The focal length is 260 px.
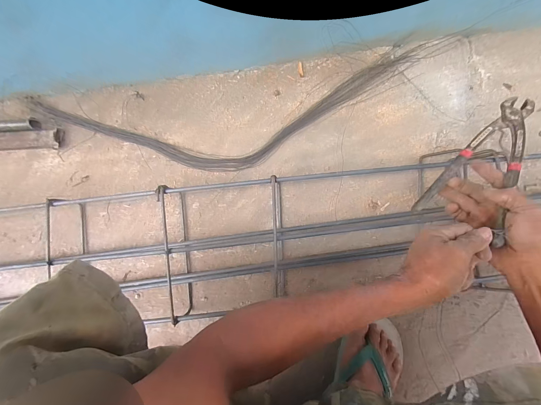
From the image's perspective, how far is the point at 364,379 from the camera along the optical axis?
1.390 feet

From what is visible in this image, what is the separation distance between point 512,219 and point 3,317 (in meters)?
0.52

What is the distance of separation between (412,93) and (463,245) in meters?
0.38

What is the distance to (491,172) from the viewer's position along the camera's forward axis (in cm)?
35.8

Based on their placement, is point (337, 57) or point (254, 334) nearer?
point (254, 334)

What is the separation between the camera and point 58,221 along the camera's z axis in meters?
0.55

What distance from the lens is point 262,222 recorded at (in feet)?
1.75

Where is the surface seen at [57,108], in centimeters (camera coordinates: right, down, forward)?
(-46.5, -20.6, 55.9)

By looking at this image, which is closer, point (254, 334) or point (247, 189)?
point (254, 334)

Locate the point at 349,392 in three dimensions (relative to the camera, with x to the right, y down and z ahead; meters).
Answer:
(0.077, 0.187, 0.252)

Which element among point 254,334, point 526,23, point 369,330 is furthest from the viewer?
point 526,23

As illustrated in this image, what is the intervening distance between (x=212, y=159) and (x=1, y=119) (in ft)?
1.55

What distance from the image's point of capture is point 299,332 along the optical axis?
0.27m

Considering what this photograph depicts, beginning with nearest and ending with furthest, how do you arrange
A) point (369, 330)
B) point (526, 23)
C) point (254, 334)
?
point (254, 334) → point (369, 330) → point (526, 23)

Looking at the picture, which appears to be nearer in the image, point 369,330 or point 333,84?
point 369,330

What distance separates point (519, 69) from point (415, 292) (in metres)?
0.57

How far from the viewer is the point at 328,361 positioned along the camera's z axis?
48.8cm

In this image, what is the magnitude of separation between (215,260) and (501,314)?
1.803ft

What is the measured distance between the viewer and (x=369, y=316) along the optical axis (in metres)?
0.28

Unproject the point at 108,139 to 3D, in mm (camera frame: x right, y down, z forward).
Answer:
(-350, -136, 554)

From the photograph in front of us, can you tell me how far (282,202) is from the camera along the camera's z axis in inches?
20.80

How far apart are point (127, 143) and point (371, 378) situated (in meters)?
0.65

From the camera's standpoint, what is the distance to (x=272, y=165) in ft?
1.76
